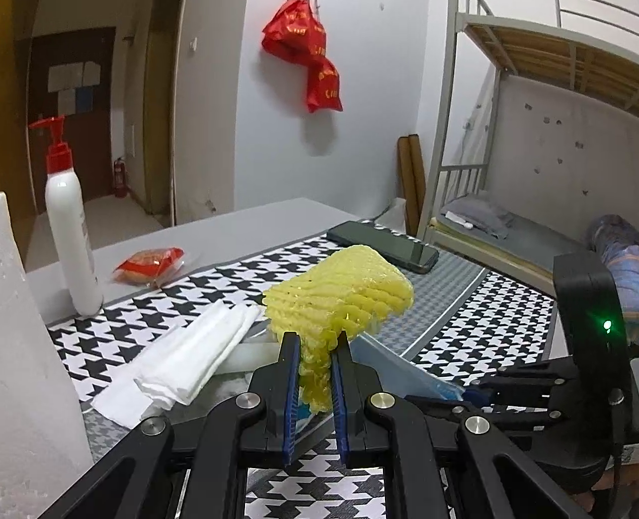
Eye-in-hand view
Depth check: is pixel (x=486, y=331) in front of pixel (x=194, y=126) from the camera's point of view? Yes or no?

Yes.

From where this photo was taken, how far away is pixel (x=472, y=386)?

Approx. 7.3 in.

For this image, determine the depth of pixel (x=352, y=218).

Approx. 22.6 in.

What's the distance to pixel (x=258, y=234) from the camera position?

Approx. 18.6 in.

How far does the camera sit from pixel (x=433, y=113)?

Approx. 84.0 in.

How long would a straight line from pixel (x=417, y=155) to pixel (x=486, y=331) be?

Approx. 87.5 in.

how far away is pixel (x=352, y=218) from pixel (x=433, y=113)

Approx. 81.5 in.

